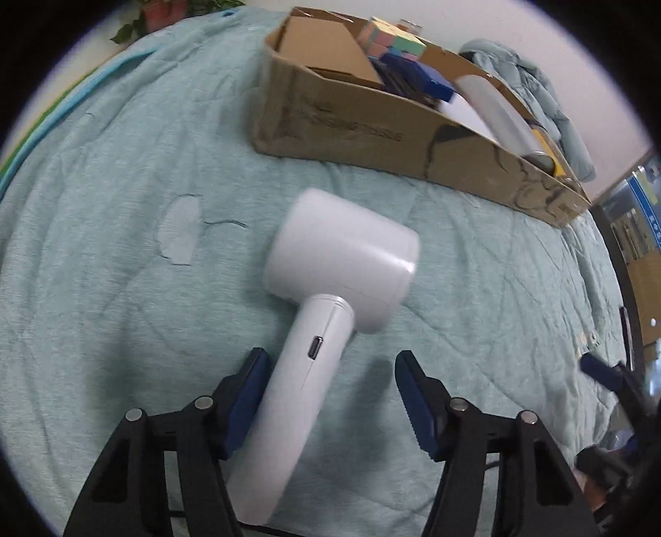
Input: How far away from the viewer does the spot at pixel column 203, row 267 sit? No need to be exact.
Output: 5 inches
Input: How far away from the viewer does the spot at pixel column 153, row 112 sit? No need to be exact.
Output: 6 inches
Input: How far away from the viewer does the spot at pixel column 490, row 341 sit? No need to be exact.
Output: 6 inches
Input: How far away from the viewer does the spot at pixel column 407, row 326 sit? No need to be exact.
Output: 6 inches
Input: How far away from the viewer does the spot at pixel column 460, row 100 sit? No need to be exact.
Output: 7 inches
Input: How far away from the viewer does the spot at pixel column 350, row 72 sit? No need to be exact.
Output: 5 inches
